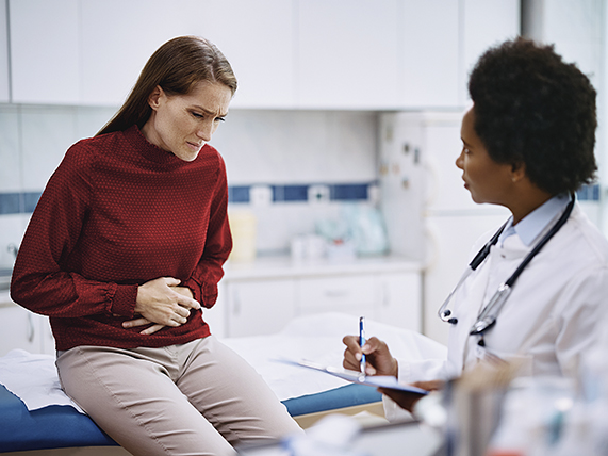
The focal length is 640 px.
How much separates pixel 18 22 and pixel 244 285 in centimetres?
165

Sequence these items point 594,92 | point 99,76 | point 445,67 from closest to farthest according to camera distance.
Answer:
point 594,92 → point 99,76 → point 445,67

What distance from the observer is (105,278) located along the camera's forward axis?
1731 mm

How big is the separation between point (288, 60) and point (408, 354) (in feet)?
6.05

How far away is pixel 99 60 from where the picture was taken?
10.3 feet

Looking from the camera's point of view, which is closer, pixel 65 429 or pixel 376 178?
pixel 65 429

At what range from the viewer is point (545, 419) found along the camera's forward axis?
30.3 inches

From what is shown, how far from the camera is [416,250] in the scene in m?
3.67

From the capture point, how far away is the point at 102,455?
67.7 inches

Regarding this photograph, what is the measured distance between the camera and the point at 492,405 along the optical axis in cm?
78

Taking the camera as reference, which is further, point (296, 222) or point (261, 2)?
point (296, 222)

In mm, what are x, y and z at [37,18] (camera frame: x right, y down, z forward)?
(-1246, -980, 3021)

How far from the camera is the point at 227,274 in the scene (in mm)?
3290

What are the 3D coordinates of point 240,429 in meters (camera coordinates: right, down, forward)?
(-0.17, 0.53, 1.69)

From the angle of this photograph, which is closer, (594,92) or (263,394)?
(594,92)

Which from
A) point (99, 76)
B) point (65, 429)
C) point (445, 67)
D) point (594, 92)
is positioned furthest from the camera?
point (445, 67)

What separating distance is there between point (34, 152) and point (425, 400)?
299 centimetres

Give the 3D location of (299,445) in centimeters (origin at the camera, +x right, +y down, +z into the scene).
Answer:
(-1, 27, 81)

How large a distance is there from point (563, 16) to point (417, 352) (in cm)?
255

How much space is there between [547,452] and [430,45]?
3.22m

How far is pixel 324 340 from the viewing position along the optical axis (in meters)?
2.40

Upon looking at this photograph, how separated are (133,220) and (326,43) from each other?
6.88 feet

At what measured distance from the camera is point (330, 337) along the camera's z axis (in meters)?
2.46
